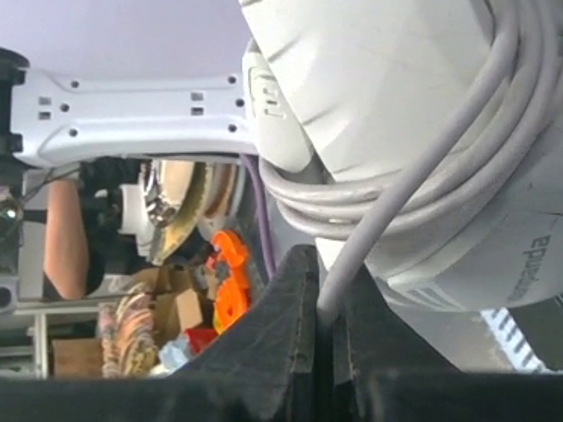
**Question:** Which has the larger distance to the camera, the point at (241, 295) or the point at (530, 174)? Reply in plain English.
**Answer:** The point at (241, 295) is the more distant one.

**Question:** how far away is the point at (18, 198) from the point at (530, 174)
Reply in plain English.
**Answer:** Just about 0.745 m.

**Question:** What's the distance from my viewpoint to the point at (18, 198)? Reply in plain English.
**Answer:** I'd estimate 0.788 m.

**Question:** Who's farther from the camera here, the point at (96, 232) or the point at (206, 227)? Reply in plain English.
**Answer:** The farther one is the point at (96, 232).

